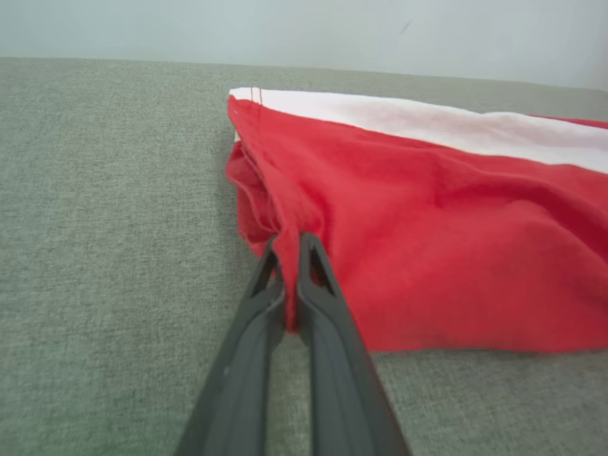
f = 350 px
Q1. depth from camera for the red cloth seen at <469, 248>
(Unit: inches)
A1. 6 in

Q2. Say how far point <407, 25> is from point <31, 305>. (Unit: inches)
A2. 20 in

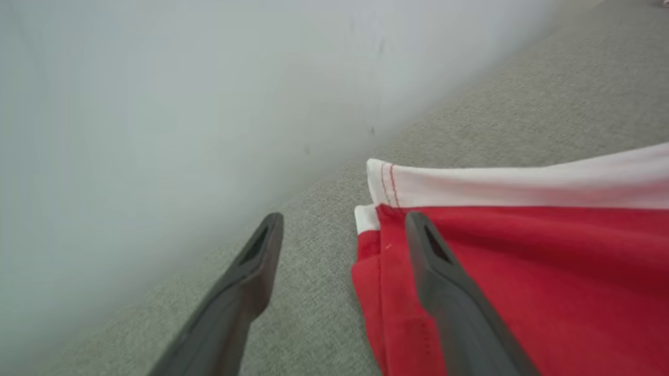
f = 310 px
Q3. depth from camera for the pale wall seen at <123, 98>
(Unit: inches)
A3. 8 in

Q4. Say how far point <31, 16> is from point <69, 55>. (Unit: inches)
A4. 1 in

